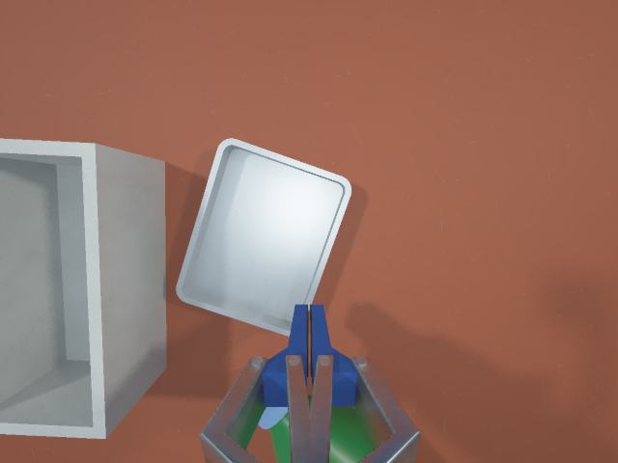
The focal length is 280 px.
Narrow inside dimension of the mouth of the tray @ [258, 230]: 0.08 metres
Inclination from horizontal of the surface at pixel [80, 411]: 90°
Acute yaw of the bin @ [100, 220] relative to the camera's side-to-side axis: 87°
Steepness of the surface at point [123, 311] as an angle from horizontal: 90°
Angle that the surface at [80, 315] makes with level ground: 0°
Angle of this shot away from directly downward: 7°
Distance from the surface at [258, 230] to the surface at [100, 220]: 0.09 metres
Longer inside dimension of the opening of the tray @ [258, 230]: 0.10 metres
